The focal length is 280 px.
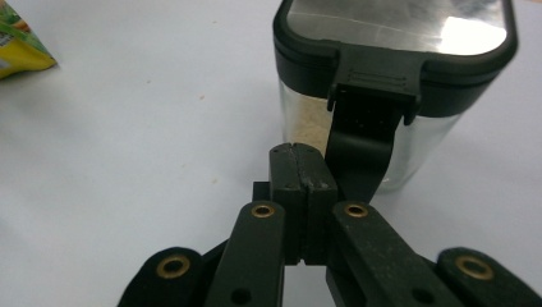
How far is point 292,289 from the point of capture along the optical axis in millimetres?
129

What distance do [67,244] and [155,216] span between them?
0.049m

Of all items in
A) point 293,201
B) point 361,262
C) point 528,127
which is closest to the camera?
point 361,262

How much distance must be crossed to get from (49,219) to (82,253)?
3.4 cm

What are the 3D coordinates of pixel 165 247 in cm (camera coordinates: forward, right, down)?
(14.5, -5.5, 4.9)

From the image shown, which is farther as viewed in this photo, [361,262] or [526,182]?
[526,182]

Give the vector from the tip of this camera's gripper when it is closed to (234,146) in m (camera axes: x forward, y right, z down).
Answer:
(0.061, -0.031, -0.011)

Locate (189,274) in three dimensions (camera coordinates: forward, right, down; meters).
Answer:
(0.054, -0.016, 0.024)

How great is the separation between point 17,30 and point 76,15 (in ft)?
0.247

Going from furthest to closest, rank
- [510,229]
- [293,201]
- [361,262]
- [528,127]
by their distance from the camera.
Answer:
[528,127]
[510,229]
[293,201]
[361,262]

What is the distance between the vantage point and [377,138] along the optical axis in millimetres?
80

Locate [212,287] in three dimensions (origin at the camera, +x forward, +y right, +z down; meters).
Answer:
(0.049, -0.010, 0.024)

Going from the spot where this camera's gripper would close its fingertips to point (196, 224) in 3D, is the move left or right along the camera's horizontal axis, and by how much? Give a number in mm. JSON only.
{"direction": "left", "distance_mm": 49}

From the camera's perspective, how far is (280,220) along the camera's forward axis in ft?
0.223

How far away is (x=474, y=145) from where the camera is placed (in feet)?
0.516

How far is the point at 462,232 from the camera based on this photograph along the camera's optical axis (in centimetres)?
13.3

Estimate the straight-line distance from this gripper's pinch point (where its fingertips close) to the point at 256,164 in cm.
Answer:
5.6

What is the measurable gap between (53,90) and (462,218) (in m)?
0.291

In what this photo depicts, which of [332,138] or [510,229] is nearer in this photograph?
[332,138]

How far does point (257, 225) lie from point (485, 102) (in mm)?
179

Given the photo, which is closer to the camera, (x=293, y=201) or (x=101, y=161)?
(x=293, y=201)

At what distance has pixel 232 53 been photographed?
0.727 ft

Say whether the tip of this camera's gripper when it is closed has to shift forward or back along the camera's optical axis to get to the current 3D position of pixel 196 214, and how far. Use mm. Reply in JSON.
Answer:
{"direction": "forward", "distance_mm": 41}

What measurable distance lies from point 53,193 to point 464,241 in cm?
22.8

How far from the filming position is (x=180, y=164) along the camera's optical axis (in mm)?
171

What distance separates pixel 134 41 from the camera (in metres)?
0.242

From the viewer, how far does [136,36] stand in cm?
24.5
